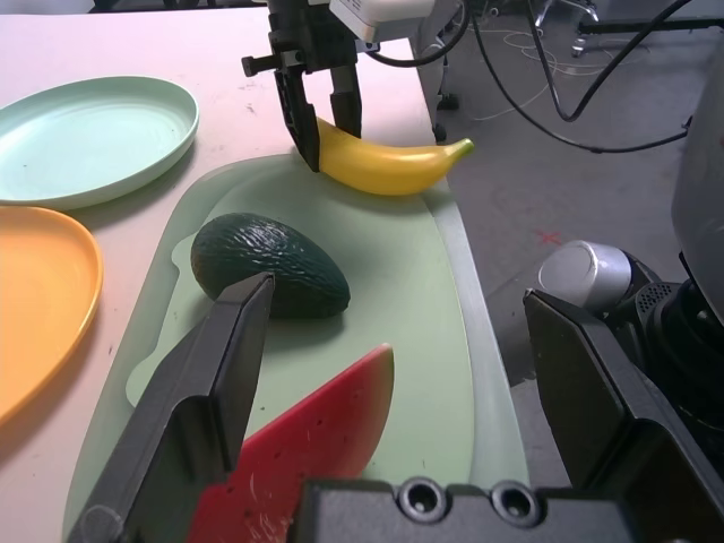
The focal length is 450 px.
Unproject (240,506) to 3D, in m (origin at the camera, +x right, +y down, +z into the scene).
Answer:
(-0.042, 0.079, 0.152)

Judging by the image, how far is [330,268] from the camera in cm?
25.7

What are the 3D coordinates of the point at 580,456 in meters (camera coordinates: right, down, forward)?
(0.045, 0.038, 0.092)

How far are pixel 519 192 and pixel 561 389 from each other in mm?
1479

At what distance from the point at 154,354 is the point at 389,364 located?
6.00 inches

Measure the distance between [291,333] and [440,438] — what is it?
0.101 meters

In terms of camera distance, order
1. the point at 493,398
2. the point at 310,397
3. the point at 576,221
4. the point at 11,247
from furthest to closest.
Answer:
the point at 576,221, the point at 11,247, the point at 493,398, the point at 310,397

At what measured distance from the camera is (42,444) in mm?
224

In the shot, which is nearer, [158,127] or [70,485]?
[70,485]

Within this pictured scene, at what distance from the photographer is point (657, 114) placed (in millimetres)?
1716

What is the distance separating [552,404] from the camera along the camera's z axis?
0.106 m

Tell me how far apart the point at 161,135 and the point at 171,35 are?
0.251 m

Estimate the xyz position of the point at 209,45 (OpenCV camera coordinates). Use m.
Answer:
(-0.188, -0.283, 0.548)

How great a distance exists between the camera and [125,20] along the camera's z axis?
0.602 metres

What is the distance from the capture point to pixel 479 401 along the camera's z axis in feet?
0.736

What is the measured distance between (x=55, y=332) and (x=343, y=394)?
0.202 metres

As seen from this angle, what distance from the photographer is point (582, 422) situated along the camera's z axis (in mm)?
92

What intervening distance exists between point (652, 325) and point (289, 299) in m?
0.303

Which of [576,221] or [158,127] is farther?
[576,221]

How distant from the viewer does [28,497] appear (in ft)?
0.678

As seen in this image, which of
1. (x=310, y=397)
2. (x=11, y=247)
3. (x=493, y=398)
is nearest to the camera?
(x=310, y=397)

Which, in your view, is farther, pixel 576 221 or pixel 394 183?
pixel 576 221

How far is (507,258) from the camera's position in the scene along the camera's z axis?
1290 millimetres
